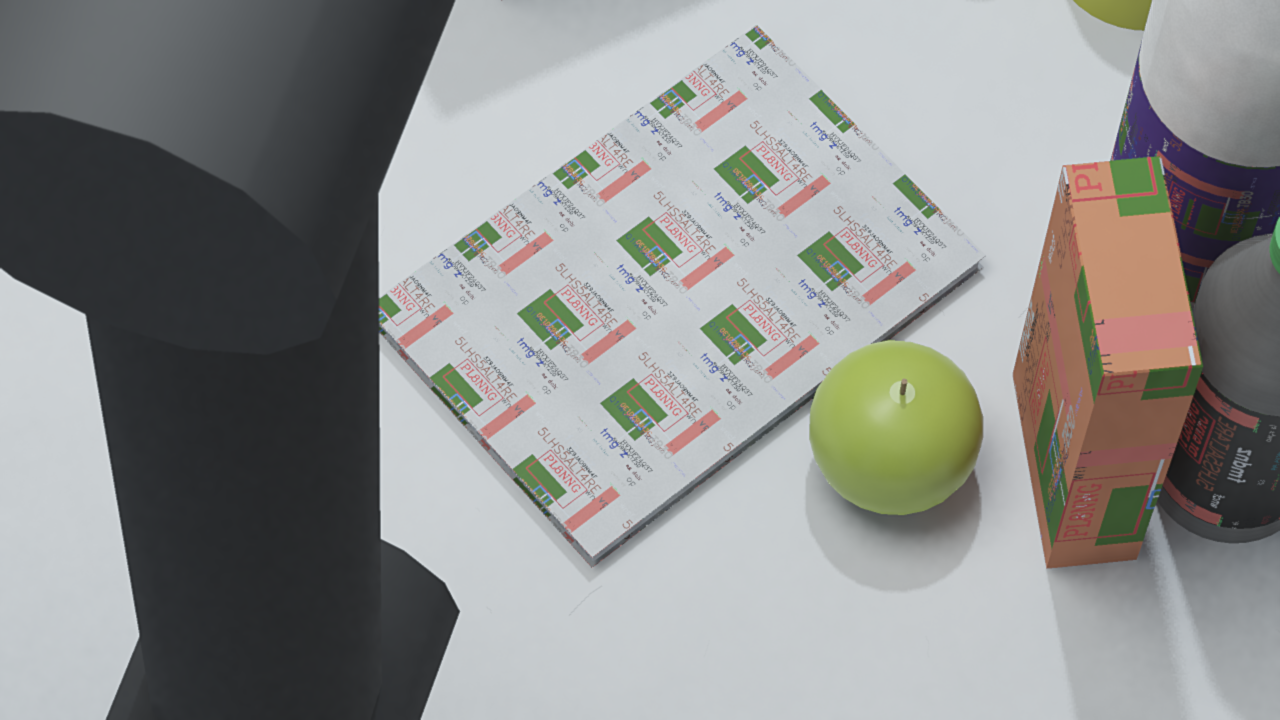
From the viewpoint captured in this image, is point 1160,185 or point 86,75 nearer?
point 86,75

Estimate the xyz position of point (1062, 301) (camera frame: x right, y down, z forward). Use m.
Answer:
(0.161, -0.022, 1.411)

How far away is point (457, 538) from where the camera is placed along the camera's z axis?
1508mm

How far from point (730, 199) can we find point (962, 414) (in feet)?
0.517

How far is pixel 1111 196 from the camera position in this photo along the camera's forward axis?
1378 mm

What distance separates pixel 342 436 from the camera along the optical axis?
1.024 metres

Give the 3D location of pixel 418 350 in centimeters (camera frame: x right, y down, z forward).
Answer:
(-9.2, -0.4, 153.2)

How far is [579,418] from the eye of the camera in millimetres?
1520

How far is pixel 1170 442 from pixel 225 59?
0.663 meters

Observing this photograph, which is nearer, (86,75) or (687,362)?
(86,75)

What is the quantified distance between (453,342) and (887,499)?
0.196m

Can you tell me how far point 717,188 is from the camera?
5.146ft

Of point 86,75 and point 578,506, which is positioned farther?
point 578,506

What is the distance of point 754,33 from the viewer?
5.259 ft

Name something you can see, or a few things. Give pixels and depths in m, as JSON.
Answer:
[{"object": "box", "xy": [1105, 361], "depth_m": 1.347}]

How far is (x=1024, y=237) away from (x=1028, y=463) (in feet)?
0.351

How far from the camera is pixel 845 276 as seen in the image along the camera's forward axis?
1.551m

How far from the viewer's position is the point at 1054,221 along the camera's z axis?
1.412 meters
